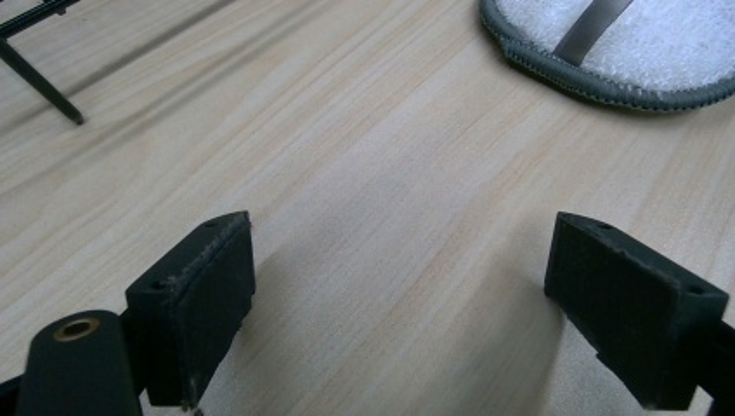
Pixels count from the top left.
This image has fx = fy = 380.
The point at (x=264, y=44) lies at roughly fifteen centimetres from the camera.
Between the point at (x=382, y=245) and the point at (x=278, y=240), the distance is three centimetres.
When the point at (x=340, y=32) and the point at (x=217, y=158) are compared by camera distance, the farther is the point at (x=340, y=32).
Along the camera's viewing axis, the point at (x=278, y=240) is eleven centimetres out.
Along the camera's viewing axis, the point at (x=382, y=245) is eleven centimetres out.
